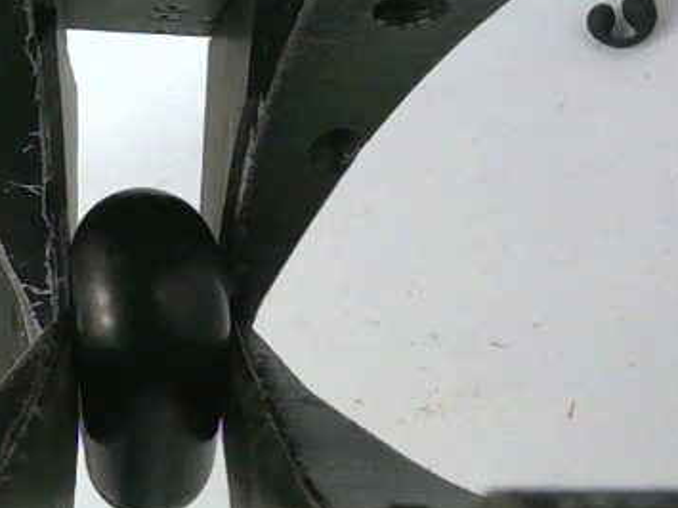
Pixel (x=46, y=270) sits 12.7cm from the camera.
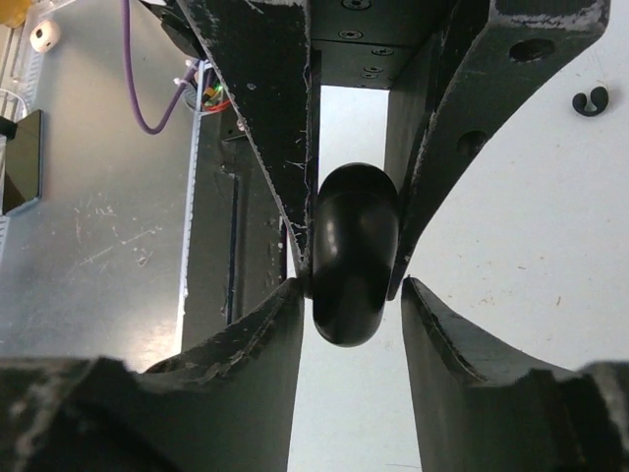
Pixel (x=508, y=161) sits 35.7cm from the camera.
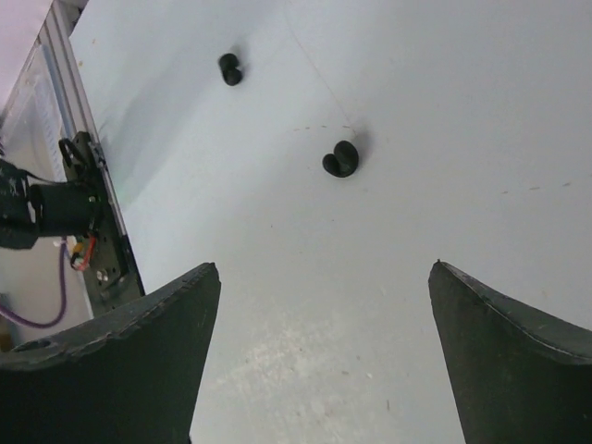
Pixel (x=480, y=217) sits 22.2cm from the camera.
